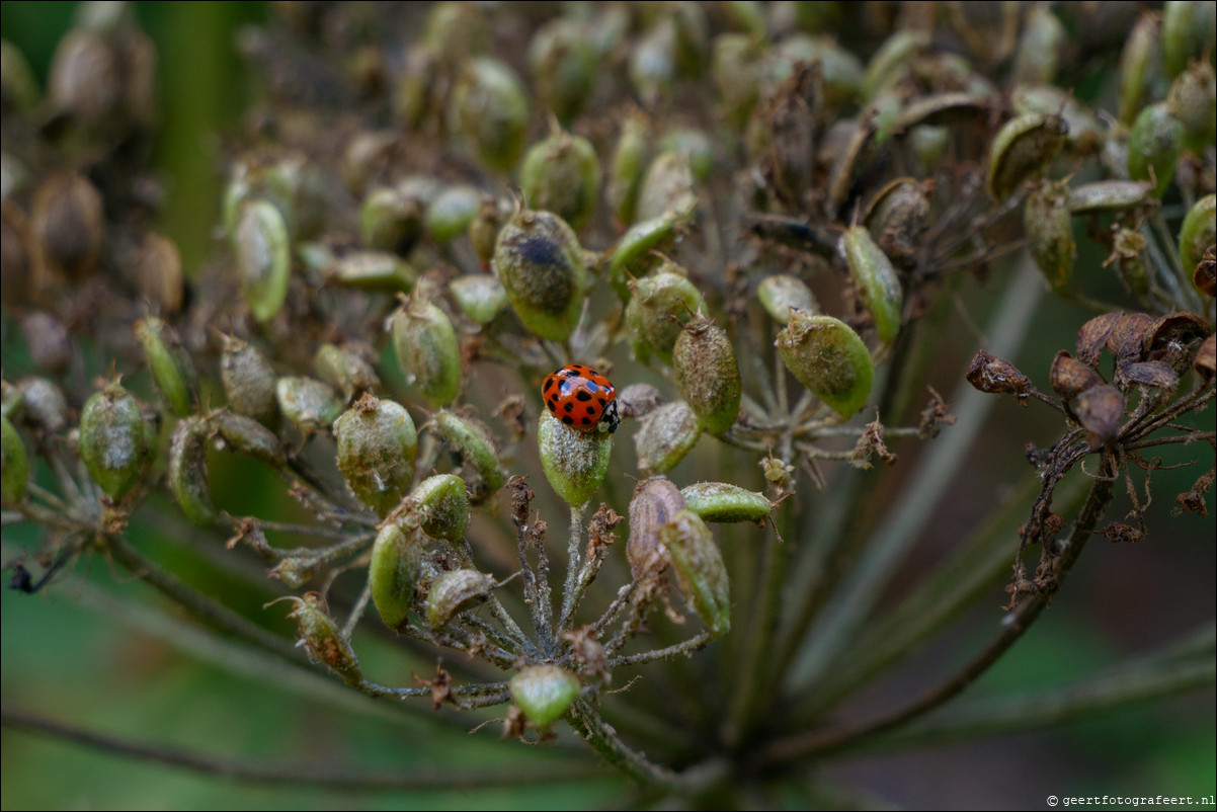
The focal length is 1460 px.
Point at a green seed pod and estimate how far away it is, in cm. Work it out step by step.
Position in the image: (542, 272)
Edge pixels: (524, 211), (560, 340)
Apparent size = sqrt((560 - 524)^2 + (340 - 211)^2) = 134 px
Physical size: about 1.0 cm
Depth = focal length * physical size / apparent size = 1460 * 1.0 / 134 = 10.9 cm
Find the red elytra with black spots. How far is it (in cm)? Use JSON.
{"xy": [582, 398], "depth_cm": 10.3}
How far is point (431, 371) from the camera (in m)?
0.115
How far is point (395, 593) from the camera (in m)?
0.100
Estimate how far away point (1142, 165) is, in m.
0.123
